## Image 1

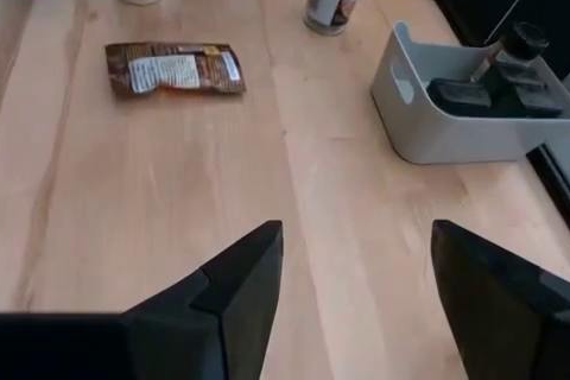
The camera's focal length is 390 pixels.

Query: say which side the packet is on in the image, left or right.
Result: left
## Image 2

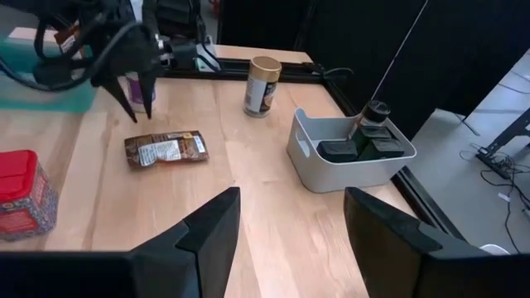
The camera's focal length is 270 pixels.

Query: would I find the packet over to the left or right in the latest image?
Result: left
